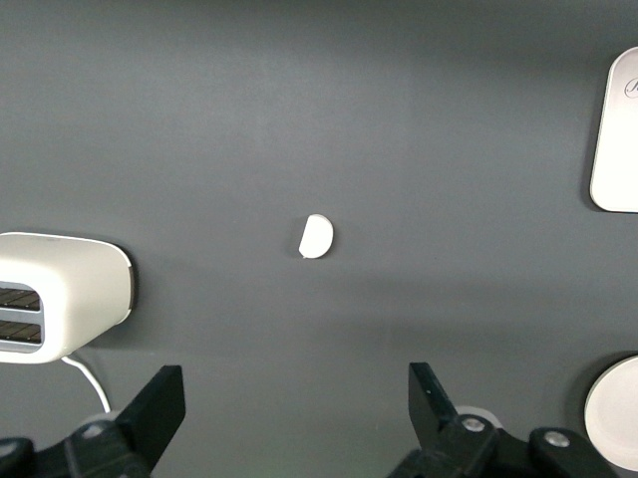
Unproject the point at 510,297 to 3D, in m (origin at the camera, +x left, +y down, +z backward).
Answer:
(-0.288, 0.083, -0.587)

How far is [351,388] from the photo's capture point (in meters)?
0.62

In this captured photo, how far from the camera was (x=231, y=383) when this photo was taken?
63.3cm

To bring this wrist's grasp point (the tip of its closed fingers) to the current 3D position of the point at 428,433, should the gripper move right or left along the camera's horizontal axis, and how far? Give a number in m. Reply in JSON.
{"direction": "right", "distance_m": 0.044}

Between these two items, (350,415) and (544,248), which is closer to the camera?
(544,248)

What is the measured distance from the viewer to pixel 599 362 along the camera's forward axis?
1.964 ft

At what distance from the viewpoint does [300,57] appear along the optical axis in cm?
54.3

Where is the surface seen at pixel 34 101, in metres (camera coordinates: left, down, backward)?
(0.429, -0.212, -0.571)

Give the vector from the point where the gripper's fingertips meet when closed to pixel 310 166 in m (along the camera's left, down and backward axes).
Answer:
(0.007, -0.175, -0.404)

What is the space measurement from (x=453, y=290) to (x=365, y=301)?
13.5cm

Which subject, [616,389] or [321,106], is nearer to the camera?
[321,106]

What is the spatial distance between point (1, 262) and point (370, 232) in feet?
1.56

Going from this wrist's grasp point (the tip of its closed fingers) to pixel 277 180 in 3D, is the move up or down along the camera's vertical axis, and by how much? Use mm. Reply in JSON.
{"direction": "up", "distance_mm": 155}

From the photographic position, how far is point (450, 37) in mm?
530

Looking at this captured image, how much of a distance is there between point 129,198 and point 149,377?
297mm

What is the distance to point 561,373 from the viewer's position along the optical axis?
1.982ft

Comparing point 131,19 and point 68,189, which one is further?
point 68,189

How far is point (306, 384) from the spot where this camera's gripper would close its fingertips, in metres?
0.49

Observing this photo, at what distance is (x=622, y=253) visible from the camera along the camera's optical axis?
1.864ft

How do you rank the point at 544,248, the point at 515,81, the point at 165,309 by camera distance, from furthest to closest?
the point at 165,309 > the point at 544,248 > the point at 515,81

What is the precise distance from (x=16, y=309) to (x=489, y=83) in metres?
0.69

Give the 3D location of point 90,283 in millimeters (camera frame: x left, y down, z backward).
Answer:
(307, 53, -508)

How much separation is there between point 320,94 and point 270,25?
11.7 centimetres

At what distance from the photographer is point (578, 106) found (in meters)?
0.54

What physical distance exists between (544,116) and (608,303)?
0.30 meters

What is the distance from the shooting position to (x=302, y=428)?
64.0 centimetres

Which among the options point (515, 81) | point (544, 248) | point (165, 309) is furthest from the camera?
point (165, 309)
